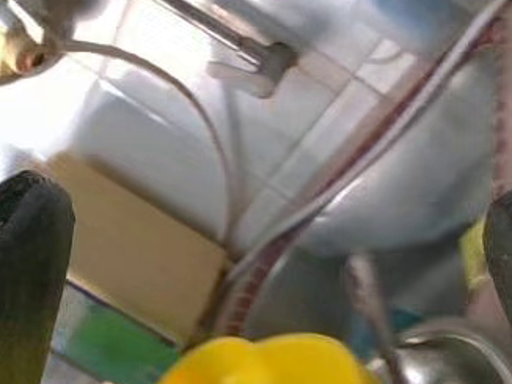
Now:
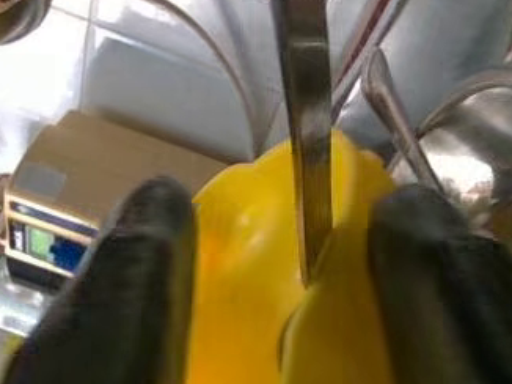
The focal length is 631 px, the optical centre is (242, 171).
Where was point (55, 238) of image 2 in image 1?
hidden
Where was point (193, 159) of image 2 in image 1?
[168, 223]
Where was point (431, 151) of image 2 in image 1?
[407, 362]
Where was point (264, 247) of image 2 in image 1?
out of view
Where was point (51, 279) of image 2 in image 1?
hidden
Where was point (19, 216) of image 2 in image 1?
out of view
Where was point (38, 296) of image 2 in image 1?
out of view
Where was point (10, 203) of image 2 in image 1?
out of view
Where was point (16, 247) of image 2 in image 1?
out of view
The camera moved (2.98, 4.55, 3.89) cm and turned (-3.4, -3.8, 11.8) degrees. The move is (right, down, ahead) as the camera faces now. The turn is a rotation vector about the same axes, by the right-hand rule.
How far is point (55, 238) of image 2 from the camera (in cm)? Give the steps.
Match in image 1: hidden, so can't triangulate
Estimated depth ~ 73.1 cm
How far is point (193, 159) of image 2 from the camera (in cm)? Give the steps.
Match in image 1: (168, 223)
Lens distortion: small
With the camera's turn undone = (168, 223) rotated by (3.4, 3.8, -11.8) degrees = (218, 195)
Disparity in y = 195 - 159 = 36 px
Pixels from centre = 195 - 171 = 24 px
Depth = (focal length * move down - pixels from centre * move ahead) / disparity = (631 * 4.55 - 24 * 3.89) / 36 = (2871.05 - 93.36) / 36 = 2777.69 / 36 = 77.2 cm
